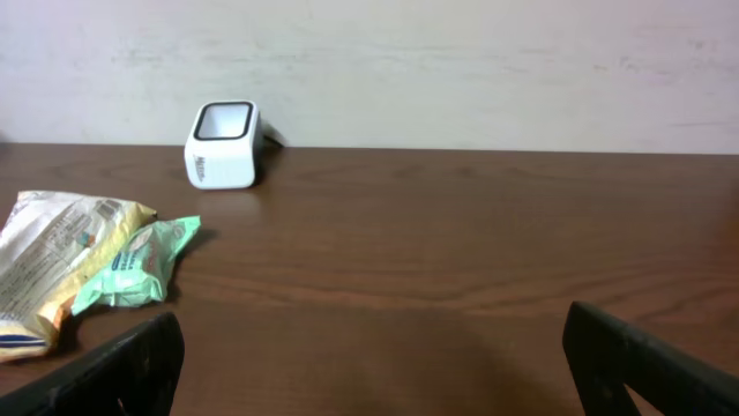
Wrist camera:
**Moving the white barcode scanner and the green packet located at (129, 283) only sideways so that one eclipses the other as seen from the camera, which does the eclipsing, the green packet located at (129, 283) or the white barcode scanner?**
The green packet.

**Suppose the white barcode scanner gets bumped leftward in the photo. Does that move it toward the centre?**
No.

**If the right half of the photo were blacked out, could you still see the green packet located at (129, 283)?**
Yes.

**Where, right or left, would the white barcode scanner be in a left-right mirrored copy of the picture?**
Right.

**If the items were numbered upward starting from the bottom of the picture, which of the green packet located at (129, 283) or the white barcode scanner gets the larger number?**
The white barcode scanner.

